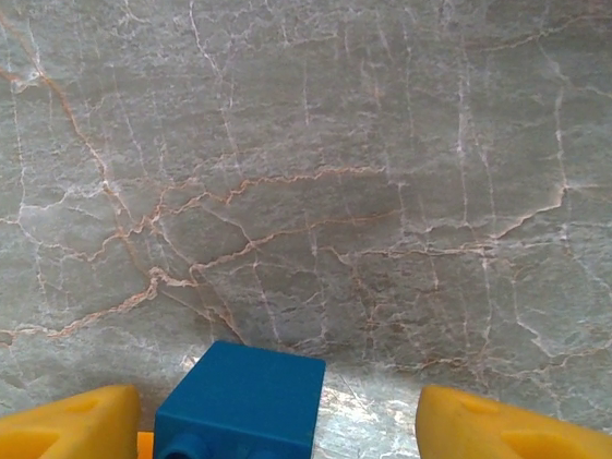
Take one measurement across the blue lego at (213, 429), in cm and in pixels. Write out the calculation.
Physical span ≈ 3.1 cm
Edges: (155, 421), (312, 445)
Span in pixels = sqrt((312 - 155)^2 + (445 - 421)^2) = 159 px
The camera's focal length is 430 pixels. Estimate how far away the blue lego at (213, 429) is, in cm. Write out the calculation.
Depth = focal length * physical span / span in pixels = 430 * 3.1 / 159 = 8.4 cm
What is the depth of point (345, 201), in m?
0.108
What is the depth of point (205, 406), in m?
0.086
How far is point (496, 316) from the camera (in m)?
0.106
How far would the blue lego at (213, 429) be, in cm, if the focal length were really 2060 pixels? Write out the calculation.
Depth = focal length * physical span / span in pixels = 2060 * 3.1 / 159 = 40.2 cm
